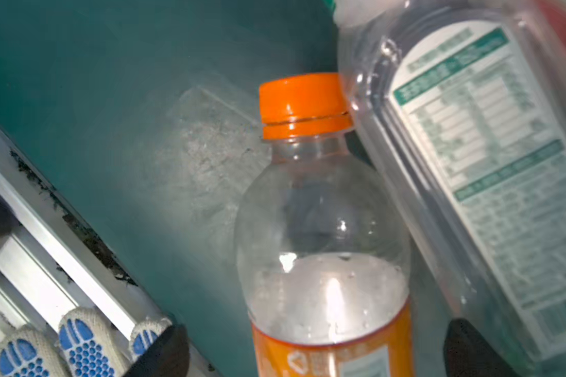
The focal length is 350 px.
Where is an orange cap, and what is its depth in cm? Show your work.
Location: (301, 102)
Edges: (301, 75), (308, 135)
Apparent span = √((308 - 301)² + (135 - 75)²) = 60 px
Real span ≈ 1.8 cm
Depth = focal length · real span / apparent span = 350 · 1.8 / 60 = 10.5 cm
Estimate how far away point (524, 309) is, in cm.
8.4
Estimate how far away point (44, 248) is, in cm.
17.8
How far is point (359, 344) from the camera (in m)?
0.100
